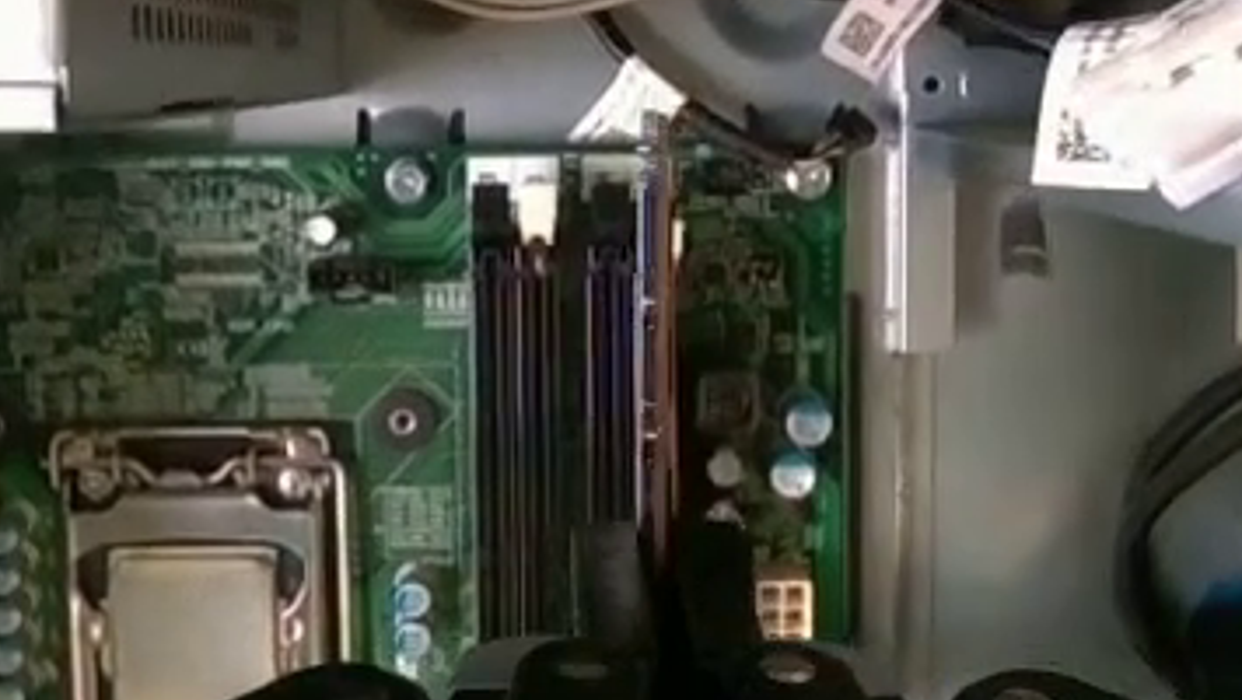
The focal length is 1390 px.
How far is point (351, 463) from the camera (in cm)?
25.2
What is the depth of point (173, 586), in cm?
24.8
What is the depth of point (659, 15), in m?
0.258
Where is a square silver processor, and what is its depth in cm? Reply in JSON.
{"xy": [190, 614], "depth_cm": 24.8}
